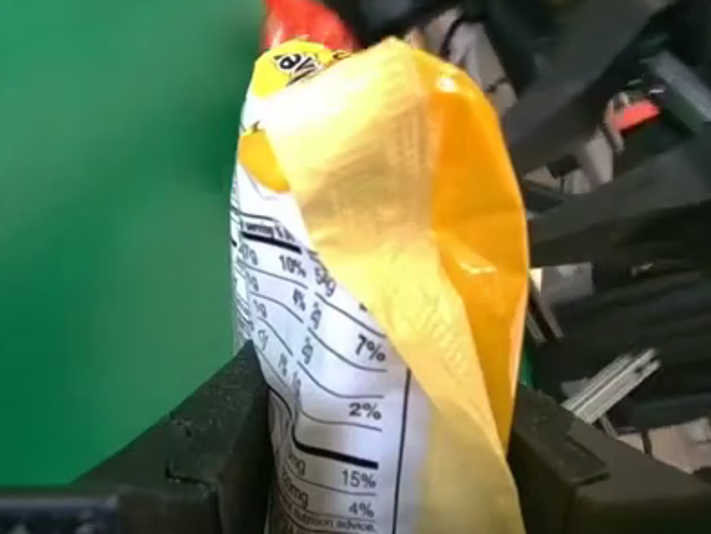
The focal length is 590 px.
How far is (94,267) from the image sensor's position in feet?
0.70

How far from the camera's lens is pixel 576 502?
0.06 metres

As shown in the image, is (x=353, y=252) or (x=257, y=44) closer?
(x=353, y=252)

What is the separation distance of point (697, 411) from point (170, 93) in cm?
167.0

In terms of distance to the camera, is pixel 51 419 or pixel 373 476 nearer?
pixel 373 476

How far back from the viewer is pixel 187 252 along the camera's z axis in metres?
0.26

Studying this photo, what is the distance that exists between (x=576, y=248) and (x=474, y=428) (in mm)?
116

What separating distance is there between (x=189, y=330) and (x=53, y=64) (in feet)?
0.40

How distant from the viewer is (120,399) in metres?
0.21

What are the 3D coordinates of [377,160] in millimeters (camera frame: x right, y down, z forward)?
(2, -13, 70)

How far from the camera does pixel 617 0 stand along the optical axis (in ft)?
0.58

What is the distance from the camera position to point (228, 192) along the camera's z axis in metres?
0.29

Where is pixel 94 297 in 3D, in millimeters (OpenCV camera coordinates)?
(-97, 11, 210)

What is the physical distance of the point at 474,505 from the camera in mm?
72

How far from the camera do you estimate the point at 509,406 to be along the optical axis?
7.4 centimetres

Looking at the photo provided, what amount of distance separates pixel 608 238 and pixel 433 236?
11.8 centimetres

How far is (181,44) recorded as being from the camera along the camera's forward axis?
29.1 centimetres

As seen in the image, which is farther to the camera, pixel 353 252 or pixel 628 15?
pixel 628 15

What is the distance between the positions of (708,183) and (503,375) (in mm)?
119

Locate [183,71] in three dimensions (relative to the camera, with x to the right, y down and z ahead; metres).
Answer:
(-0.087, -0.098, 0.286)

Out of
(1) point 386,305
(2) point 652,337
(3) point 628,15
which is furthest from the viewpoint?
(2) point 652,337

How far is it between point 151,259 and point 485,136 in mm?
194

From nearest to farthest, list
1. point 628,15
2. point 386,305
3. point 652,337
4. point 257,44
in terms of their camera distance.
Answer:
point 386,305, point 628,15, point 257,44, point 652,337
